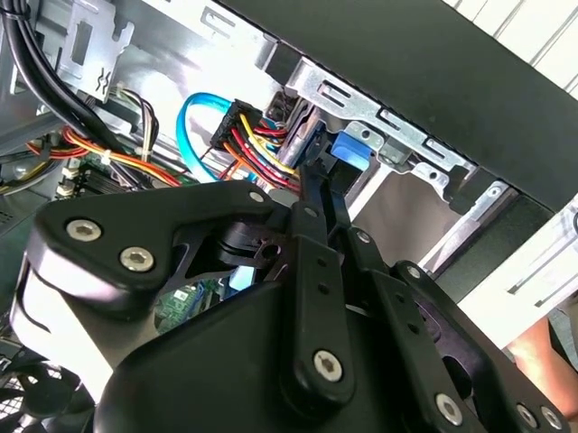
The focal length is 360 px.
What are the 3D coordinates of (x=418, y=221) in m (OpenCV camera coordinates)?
(0.080, 0.004, 0.220)

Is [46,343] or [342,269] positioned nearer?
[46,343]

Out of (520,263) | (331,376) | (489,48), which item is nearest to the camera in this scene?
(331,376)

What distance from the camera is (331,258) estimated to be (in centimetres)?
9.8

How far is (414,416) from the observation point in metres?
0.064

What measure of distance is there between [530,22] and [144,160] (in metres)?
0.309

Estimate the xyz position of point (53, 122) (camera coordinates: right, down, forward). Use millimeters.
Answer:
(-171, -67, 258)

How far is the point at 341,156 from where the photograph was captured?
0.152 meters

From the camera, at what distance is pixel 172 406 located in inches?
2.11

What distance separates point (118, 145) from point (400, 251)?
194mm

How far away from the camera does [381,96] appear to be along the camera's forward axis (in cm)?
12.7

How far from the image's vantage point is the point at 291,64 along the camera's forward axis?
12.7cm

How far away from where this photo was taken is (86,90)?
0.243 metres

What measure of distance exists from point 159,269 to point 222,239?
0.038m

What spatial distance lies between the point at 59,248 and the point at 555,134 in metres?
0.160

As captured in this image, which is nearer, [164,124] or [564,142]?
[564,142]

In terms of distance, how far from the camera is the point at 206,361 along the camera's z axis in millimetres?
62

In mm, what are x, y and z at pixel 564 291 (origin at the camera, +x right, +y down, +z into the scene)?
(304, 85, 388)

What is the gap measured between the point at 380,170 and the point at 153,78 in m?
0.224

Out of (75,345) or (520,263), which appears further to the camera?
(520,263)

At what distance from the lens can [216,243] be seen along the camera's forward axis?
0.109 meters

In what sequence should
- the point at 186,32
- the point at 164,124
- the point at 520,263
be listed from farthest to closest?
the point at 520,263 > the point at 164,124 > the point at 186,32
